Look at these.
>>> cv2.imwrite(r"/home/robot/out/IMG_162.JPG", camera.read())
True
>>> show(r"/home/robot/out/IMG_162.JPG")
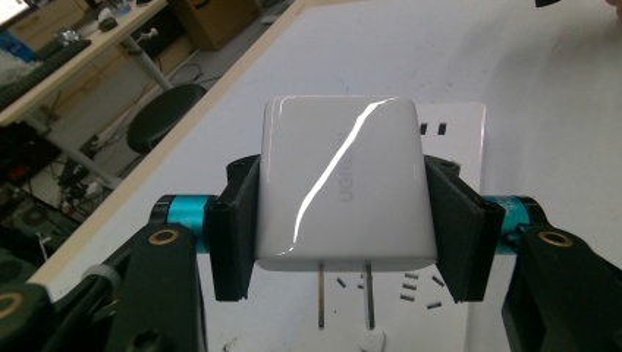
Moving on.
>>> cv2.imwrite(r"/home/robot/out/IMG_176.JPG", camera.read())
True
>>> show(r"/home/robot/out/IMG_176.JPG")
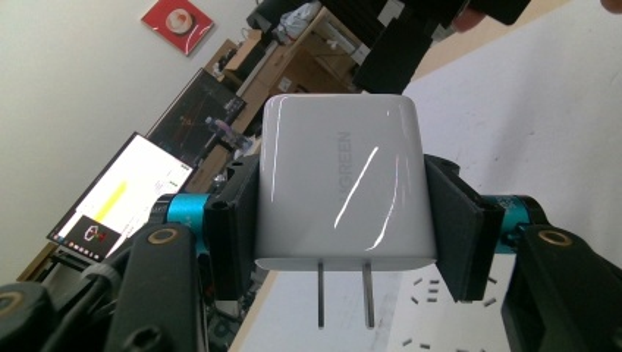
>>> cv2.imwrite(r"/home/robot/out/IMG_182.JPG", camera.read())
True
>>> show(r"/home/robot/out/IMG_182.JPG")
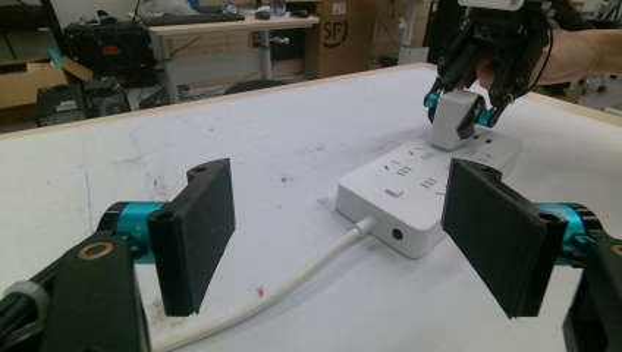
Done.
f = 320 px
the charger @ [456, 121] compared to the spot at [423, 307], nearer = spot at [423, 307]
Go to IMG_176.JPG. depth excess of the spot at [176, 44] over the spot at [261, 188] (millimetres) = 2856
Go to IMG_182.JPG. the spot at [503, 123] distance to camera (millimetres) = 462
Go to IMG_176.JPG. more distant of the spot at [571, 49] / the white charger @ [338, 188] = spot at [571, 49]
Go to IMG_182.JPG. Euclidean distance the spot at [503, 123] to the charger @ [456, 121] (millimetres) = 212
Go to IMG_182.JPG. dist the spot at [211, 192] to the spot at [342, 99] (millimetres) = 469
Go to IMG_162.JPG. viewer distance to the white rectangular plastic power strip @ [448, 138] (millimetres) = 233
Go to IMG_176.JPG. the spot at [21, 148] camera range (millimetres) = 2460
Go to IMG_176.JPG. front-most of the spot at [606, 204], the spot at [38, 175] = spot at [606, 204]
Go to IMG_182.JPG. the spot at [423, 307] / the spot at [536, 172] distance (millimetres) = 245
